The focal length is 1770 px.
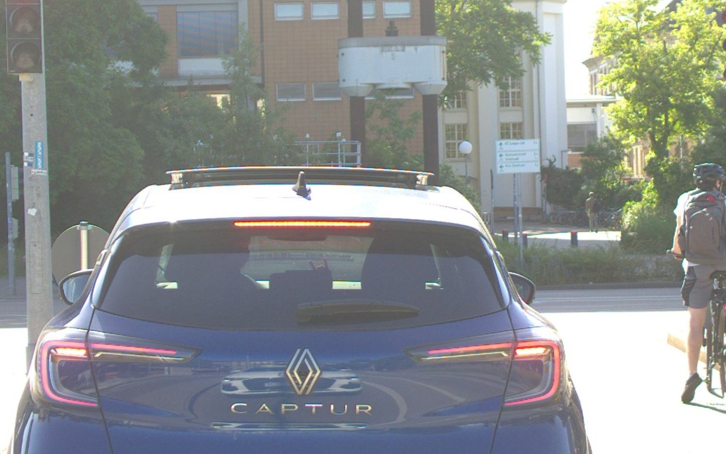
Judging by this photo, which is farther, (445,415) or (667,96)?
(667,96)

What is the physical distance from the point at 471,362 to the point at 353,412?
1.18ft

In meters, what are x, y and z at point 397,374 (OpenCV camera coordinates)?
(0.10, 0.41, 4.90)

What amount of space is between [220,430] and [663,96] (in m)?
73.1

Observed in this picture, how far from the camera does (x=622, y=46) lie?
258 ft

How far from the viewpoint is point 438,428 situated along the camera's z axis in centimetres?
494

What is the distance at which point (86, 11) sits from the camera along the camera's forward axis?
5399cm

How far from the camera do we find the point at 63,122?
2072 inches

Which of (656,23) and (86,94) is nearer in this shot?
(86,94)

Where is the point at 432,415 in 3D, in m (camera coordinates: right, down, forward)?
(0.19, 0.52, 4.90)

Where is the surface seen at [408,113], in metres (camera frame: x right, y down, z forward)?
(1.71, -4.27, 67.06)

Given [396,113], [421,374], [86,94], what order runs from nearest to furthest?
[421,374] → [86,94] → [396,113]

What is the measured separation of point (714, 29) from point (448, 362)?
7579cm

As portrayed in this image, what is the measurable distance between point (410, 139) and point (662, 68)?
581 inches

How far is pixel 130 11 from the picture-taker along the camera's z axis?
54.7m

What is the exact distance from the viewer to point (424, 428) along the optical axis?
16.1 feet

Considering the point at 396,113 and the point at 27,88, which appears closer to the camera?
the point at 27,88

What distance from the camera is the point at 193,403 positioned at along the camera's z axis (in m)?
4.84

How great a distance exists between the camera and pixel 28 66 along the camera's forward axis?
2085 inches

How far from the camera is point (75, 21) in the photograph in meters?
54.4

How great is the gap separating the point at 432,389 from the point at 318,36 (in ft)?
246

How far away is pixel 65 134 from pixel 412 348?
189ft

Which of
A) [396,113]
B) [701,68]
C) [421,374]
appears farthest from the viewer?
[701,68]
